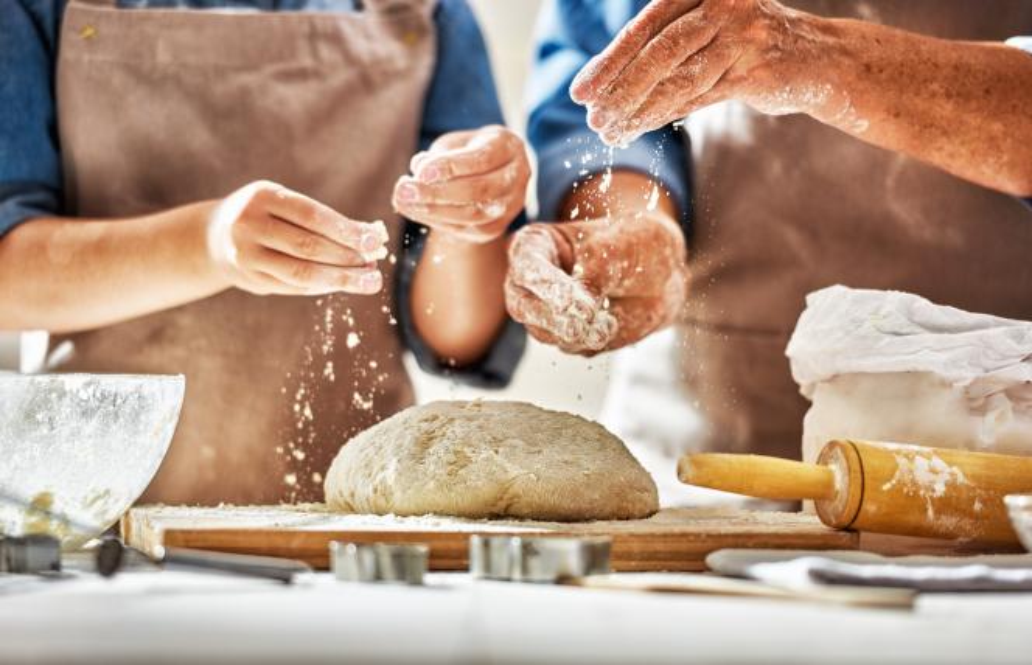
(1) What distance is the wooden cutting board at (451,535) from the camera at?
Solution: 1.132 m
